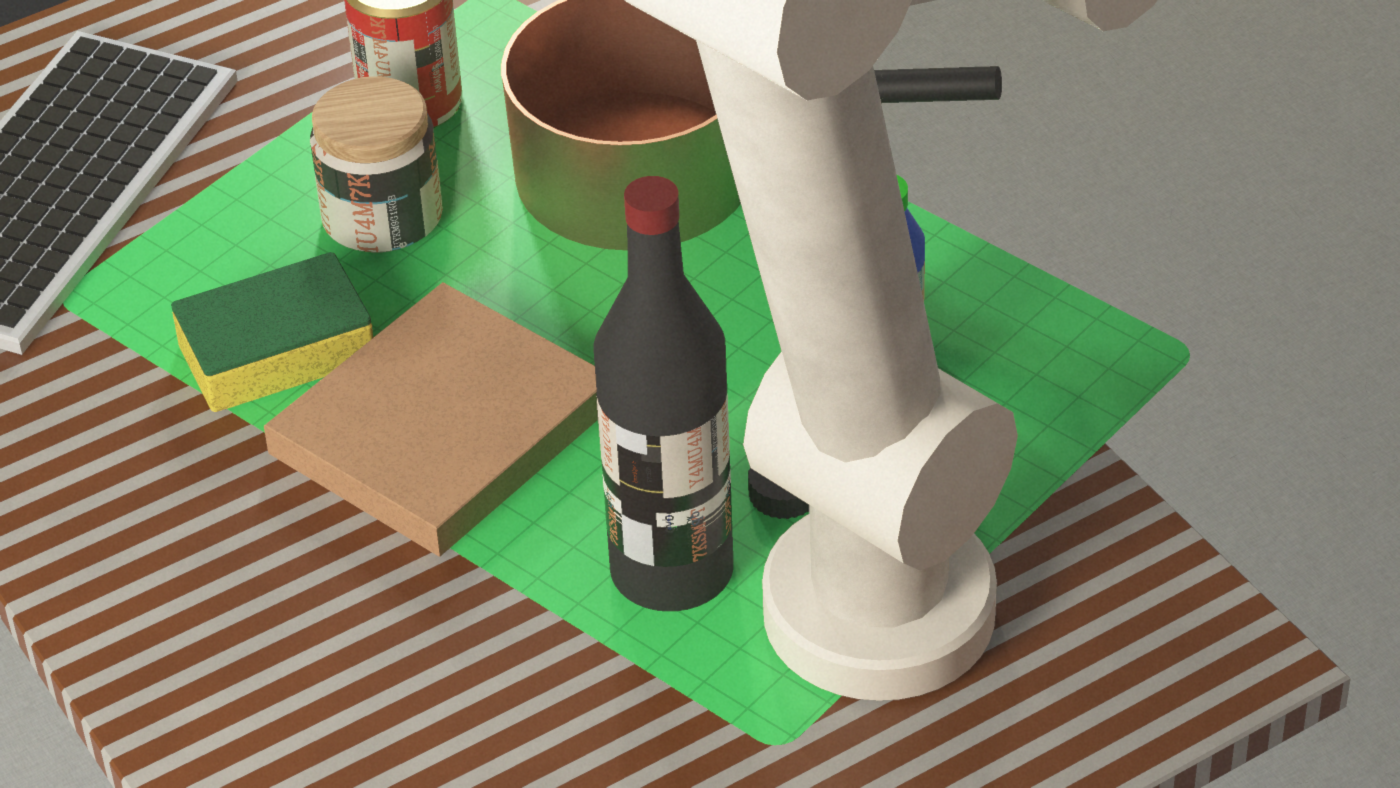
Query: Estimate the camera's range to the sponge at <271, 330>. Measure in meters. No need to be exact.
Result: 2.2 m
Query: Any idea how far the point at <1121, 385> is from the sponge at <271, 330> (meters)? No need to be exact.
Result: 0.5 m
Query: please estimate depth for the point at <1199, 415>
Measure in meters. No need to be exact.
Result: 3.4 m
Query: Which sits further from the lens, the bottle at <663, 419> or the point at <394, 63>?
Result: the point at <394, 63>
